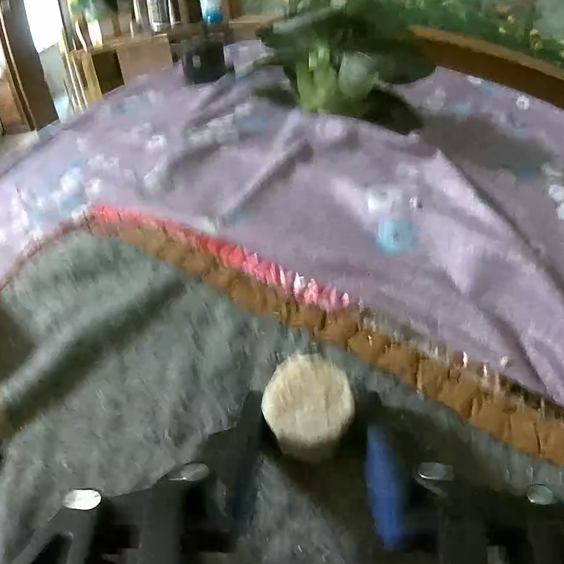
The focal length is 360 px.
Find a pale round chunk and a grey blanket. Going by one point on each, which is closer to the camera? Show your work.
Pale round chunk: at (306, 398), depth ≈ 10.5 cm
Grey blanket: at (118, 358), depth ≈ 14.1 cm
Depths: 10.5 < 14.1
Answer: pale round chunk
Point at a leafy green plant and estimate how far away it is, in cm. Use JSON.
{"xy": [339, 52], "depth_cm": 22.9}
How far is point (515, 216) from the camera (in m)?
0.202
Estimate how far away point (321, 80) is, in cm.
25.2
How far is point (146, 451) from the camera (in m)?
0.118
